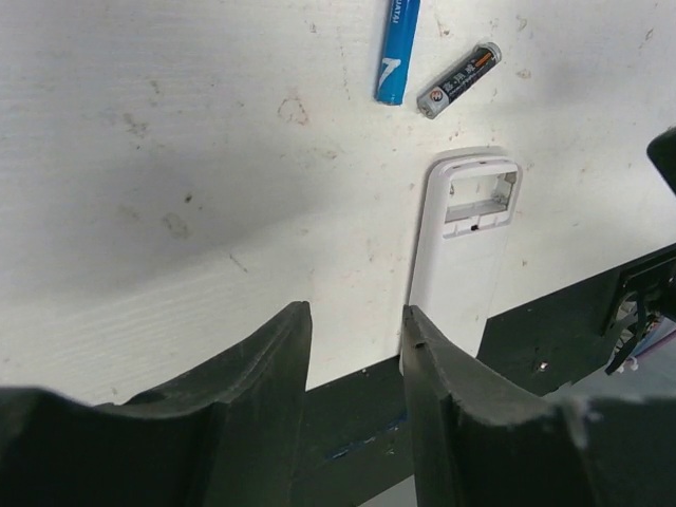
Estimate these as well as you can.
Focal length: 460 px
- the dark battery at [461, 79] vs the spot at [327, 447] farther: The spot at [327, 447].
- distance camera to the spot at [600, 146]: 0.277 meters.
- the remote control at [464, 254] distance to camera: 0.230 meters.
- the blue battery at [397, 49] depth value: 0.169 meters.
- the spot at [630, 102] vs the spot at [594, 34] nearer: The spot at [594, 34].
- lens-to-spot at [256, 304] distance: 0.201 meters.
